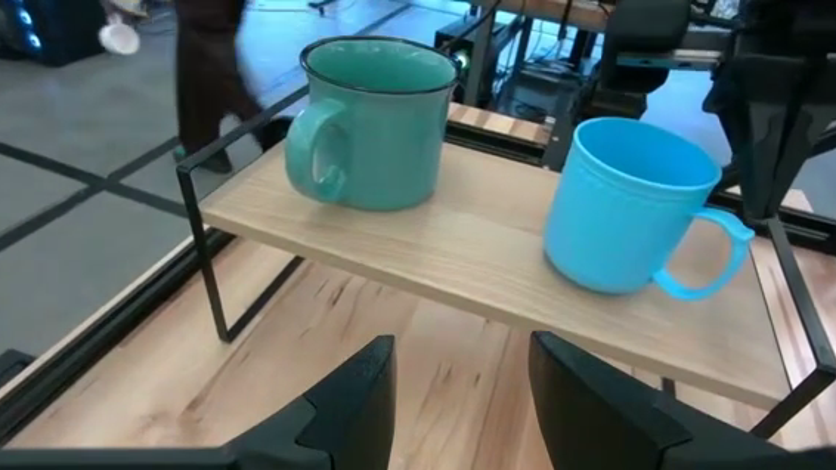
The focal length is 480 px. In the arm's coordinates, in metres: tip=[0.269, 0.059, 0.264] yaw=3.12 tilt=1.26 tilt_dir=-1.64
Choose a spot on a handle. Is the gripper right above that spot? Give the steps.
Handle: at (739, 231)
Going straight down, the gripper lands: below the picture
Error right in the picture: about 0.175 m
Error up in the picture: about 0.147 m
Picture right, in the arm's axes = (cos(yaw), sin(yaw)) = (cos(3.12), sin(3.12)) = (-1.000, 0.022)
Picture up, in the arm's axes = (-sin(yaw), cos(yaw)) = (-0.022, -1.000)
Move = error right * picture right + error up * picture up = 0.175 * (-1.000, 0.022) + 0.147 * (-0.022, -1.000) = (-0.178, -0.143) m
New position = tip + move = (0.269, 0.059) + (-0.178, -0.143) = (0.091, -0.084) m
Length of the move = sqrt((-0.178)^2 + (-0.143)^2) = 0.228 m
Lined up (within 0.02 m)? 0.228 >= 0.02, so no
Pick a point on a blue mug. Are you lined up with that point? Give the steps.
Blue mug: at (627, 216)
Going straight down, the gripper lands: below the picture
Error right in the picture: about 0.118 m
Error up in the picture: about 0.164 m
Picture right, in the arm's axes = (cos(yaw), sin(yaw)) = (cos(3.12), sin(3.12)) = (-1.000, 0.022)
Picture up, in the arm's axes = (-sin(yaw), cos(yaw)) = (-0.022, -1.000)
Move = error right * picture right + error up * picture up = 0.118 * (-1.000, 0.022) + 0.164 * (-0.022, -1.000) = (-0.122, -0.161) m
New position = tip + move = (0.269, 0.059) + (-0.122, -0.161) = (0.147, -0.102) m
Length of the move = sqrt((-0.122)^2 + (-0.161)^2) = 0.202 m
Lined up (within 0.02 m)? 0.202 >= 0.02, so no
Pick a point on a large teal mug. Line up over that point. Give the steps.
Large teal mug: at (368, 130)
Going straight down, the gripper lands: below the picture
Error right in the picture: about -0.037 m
Error up in the picture: about 0.229 m
Picture right, in the arm's axes = (cos(yaw), sin(yaw)) = (cos(3.12), sin(3.12)) = (-1.000, 0.022)
Picture up, in the arm's axes = (-sin(yaw), cos(yaw)) = (-0.022, -1.000)
Move = error right * picture right + error up * picture up = -0.037 * (-1.000, 0.022) + 0.229 * (-0.022, -1.000) = (0.032, -0.230) m
New position = tip + move = (0.269, 0.059) + (0.032, -0.230) = (0.301, -0.171) m
Length of the move = sqrt(0.032^2 + (-0.230)^2) = 0.232 m
Lined up before moving (within 0.02 m)? 0.232 >= 0.02, so no
